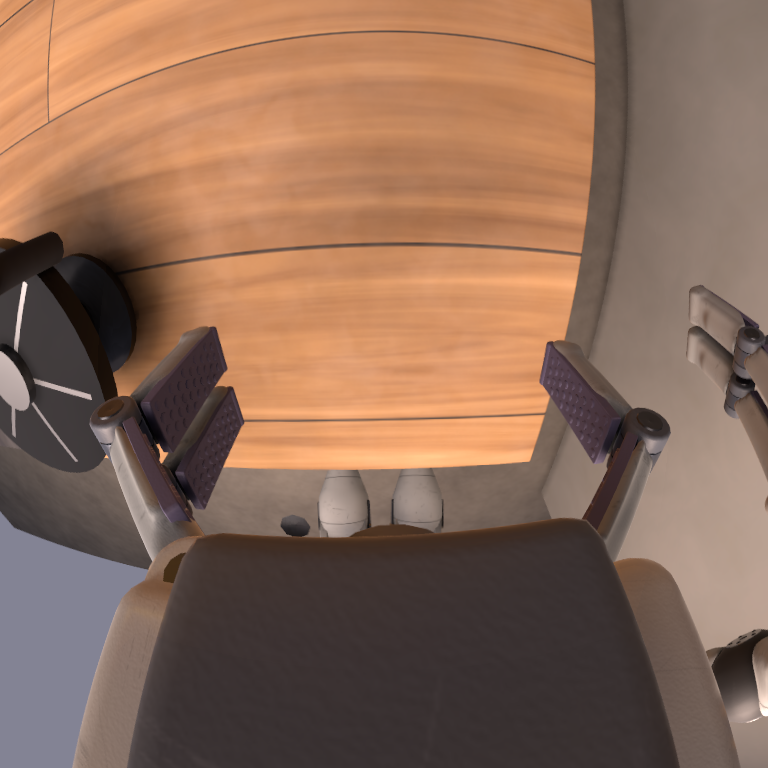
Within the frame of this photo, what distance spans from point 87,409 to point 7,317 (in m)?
0.082

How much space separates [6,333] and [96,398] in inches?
3.31

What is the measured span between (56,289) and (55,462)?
0.155 meters

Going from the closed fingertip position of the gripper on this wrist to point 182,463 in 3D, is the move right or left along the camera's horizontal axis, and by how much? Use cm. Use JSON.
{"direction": "left", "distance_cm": 6.3}

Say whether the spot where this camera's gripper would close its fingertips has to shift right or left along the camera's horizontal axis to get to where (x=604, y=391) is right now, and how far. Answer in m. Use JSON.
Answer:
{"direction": "right", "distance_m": 0.066}

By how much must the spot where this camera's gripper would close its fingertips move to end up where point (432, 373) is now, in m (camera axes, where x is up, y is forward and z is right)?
(0.002, 0.139, 0.035)

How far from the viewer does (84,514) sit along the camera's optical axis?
174.1 centimetres

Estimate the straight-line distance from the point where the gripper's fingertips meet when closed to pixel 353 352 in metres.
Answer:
0.131

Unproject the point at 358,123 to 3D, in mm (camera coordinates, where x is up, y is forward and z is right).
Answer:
(153, 176, -15)

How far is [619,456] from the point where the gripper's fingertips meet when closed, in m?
0.084

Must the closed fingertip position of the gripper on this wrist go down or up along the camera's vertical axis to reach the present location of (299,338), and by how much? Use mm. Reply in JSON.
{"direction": "up", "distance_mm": 27}

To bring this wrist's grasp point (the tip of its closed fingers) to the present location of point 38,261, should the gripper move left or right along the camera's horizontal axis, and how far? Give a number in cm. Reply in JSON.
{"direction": "left", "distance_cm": 17.5}

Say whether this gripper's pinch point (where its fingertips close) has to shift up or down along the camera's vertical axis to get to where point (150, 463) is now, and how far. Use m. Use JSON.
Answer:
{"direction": "down", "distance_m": 0.022}

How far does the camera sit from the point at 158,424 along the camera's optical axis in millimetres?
85

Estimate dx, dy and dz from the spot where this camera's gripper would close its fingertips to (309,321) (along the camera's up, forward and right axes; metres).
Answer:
(0.038, 0.114, -0.053)

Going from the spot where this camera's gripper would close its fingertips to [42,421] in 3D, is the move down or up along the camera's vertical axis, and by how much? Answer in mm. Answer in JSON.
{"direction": "down", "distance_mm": 32}

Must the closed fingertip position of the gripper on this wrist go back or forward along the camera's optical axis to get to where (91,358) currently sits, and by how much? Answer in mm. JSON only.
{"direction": "forward", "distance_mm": 20}

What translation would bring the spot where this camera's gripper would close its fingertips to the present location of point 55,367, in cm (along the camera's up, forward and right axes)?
(0.4, 2.1, -19.5)

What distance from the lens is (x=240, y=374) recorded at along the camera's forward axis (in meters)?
0.269

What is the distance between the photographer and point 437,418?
296 millimetres
